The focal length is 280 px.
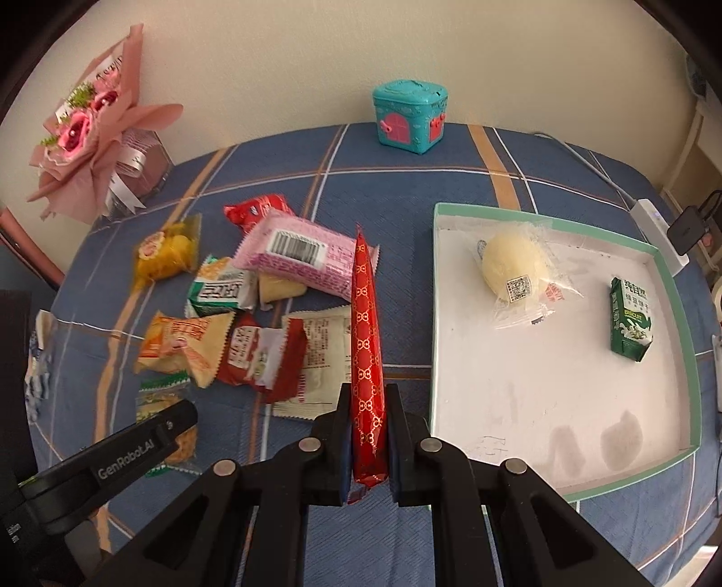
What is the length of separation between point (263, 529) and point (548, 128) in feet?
1.822

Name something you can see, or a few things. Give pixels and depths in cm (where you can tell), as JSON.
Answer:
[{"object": "pink packet", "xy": [298, 253], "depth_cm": 17.9}, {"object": "green biscuit pack", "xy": [632, 325]}, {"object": "teal toy box", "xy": [411, 115], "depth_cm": 25.6}, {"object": "white tray", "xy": [533, 407], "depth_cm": 16.3}, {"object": "long red patterned snack packet", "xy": [368, 343], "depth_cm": 10.5}, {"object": "white power strip", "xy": [659, 235]}]

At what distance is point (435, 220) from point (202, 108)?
46.1 cm

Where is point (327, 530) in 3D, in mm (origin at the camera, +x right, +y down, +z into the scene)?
(-26, 141, 144)

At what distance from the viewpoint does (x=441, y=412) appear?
17.2 cm

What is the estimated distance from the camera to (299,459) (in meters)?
0.070

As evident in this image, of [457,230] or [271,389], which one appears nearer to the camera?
[271,389]

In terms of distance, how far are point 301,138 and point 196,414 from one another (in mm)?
396

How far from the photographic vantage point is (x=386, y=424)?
9.1 cm

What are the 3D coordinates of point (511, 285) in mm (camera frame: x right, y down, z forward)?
(97, -21, 165)

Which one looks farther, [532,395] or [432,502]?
[532,395]

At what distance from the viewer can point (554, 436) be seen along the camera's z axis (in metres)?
0.151

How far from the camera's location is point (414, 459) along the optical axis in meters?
0.072

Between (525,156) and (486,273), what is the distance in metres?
0.249

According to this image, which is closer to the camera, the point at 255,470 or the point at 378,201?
the point at 255,470

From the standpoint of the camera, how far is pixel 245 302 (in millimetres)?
207

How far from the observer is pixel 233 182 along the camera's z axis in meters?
0.323

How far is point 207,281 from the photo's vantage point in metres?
0.216
